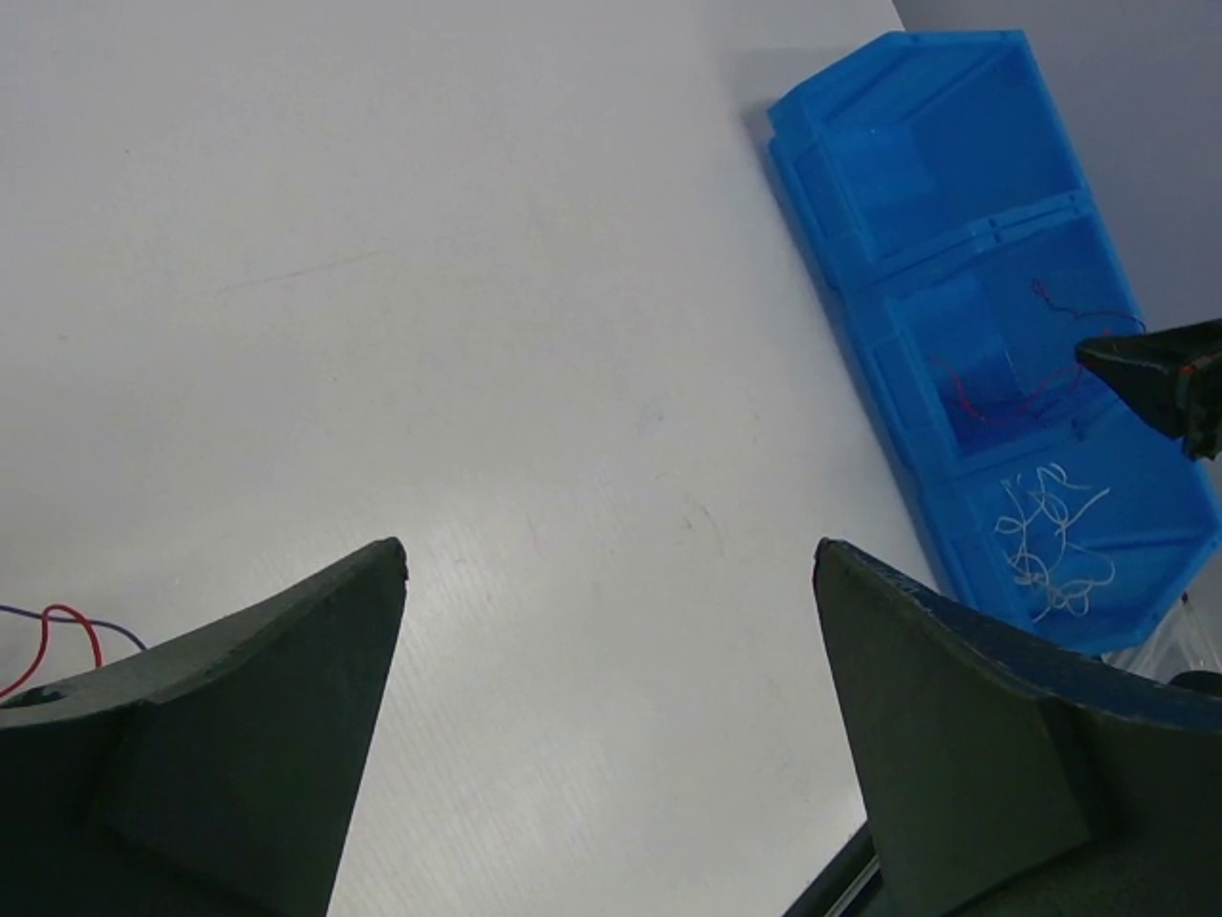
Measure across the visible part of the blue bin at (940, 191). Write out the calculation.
Actual size ≈ 45.7 cm
Edges: (875, 43), (1122, 645)
Size in the image = sqrt((1122 - 875)^2 + (645 - 43)^2) = 651 px
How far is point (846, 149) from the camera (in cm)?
63.3
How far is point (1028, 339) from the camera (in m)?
0.680
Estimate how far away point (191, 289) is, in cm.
34.5
